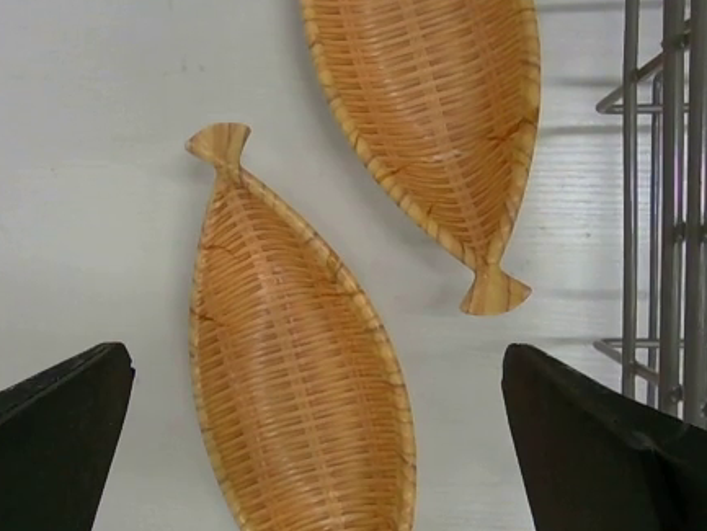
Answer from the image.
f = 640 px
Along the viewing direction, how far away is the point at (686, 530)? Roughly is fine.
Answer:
7 centimetres
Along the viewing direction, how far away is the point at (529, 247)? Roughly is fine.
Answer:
33 centimetres
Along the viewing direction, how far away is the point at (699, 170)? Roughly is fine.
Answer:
18 centimetres
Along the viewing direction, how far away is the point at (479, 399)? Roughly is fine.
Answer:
34 centimetres
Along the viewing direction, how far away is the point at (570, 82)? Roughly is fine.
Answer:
33 centimetres
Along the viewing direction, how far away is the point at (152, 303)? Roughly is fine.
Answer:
36 centimetres
